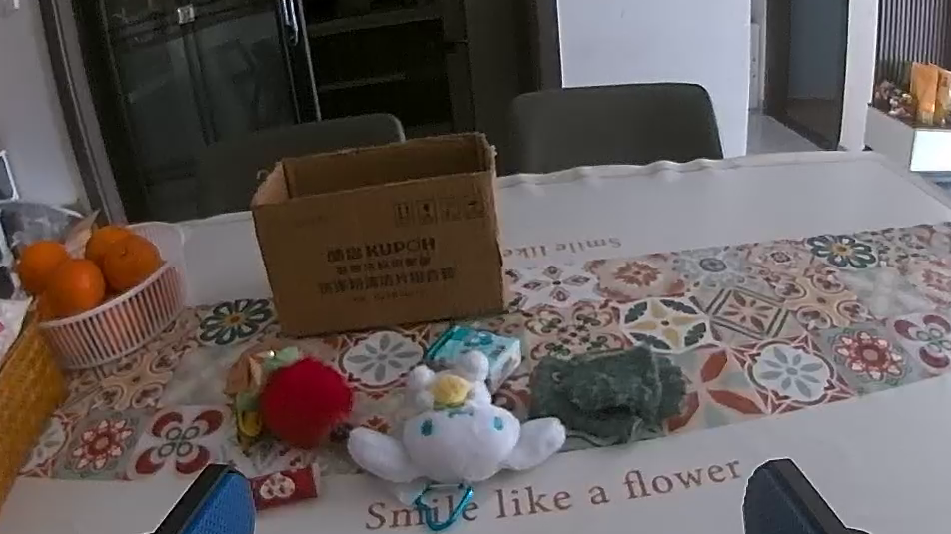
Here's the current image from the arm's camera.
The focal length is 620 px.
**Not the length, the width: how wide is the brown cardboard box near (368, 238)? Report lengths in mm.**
227

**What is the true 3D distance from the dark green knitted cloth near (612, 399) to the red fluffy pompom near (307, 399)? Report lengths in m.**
0.236

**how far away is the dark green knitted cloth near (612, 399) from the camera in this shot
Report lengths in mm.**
458

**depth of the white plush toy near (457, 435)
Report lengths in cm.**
41.3

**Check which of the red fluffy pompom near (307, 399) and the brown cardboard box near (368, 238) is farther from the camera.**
brown cardboard box

